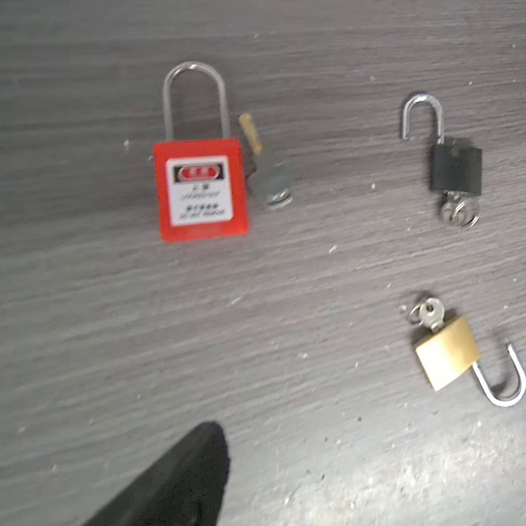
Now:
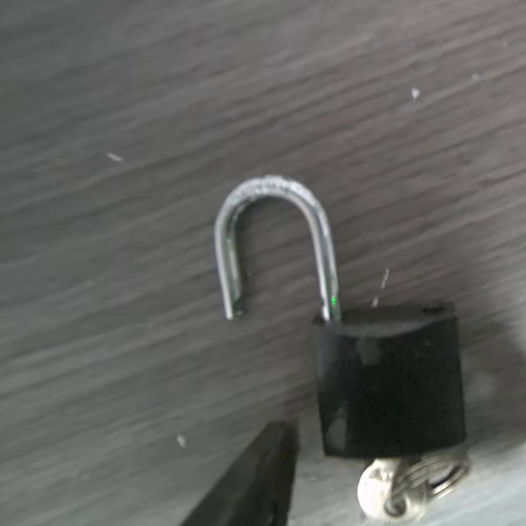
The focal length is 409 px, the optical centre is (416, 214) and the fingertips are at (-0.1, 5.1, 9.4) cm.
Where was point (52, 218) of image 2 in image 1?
[346, 92]
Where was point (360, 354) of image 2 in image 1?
[452, 152]
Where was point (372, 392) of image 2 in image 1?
[454, 166]
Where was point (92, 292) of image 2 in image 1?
[354, 121]
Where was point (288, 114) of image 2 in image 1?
[431, 79]
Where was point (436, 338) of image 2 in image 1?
[476, 153]
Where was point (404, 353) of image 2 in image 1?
[466, 155]
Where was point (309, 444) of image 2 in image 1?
[421, 198]
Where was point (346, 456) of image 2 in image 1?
[440, 191]
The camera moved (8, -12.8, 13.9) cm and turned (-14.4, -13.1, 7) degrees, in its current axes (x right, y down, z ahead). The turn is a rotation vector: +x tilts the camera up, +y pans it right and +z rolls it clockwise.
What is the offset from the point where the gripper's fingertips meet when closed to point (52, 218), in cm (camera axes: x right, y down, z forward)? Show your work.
In image 1: (346, 92)
Lens distortion: small
Without the rotation = (346, 92) rotated by (14.4, 13.1, -7) degrees = (416, -23)
Parallax in x = 416 − 52 = 364 px
Pixels from centre = 416 − 416 = 0 px
Depth = (focal length × move right − pixels from centre × move ahead) / parallax = (409 × 8 − 0 × 13.9) / 364 = (3272 − 0) / 364 = 3272 / 364 = 9.0 cm
Right of the camera = (x − centre x) × depth / focal length = (52 − 416) × 9.0 / 409 = -8.0 cm
Down from the camera = (y − centre y) × depth / focal length = (218 − 214) × 9.0 / 409 = 0.1 cm
From the fingertips = (right, down, depth) − fingertips = (-8.0, 0.1, 9.0) − (-0.1, 5.1, 9.4) = (-7.9, -5.0, -0.4) cm
If I closed now, would that point be between the fingertips? no
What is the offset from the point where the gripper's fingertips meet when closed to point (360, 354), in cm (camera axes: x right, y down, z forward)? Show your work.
In image 1: (452, 152)
Lens distortion: small
Without the rotation = (452, 152) rotated by (14.4, 13.1, -7) degrees = (541, 23)
Parallax in y = 23 − 354 = -331 px
Pixels from centre = 23 − 214 = -191 px
Depth = (focal length × move down − pixels from centre × move ahead) / parallax = (409 × (-12.8) − (-191) × 13.9) / (-331) = (-5235.2 − (-2654.9)) / (-331) = -2580.3 / (-331) = 7.8 cm
Right of the camera ≈ -1.1 cm
Down from the camera ≈ 2.5 cm
From the fingertips = (right, down, depth) − fingertips = (-1.1, 2.5, 7.8) − (-0.1, 5.1, 9.4) = (-1.0, -2.6, -1.6) cm
If I closed now, would that point be between the fingertips? no
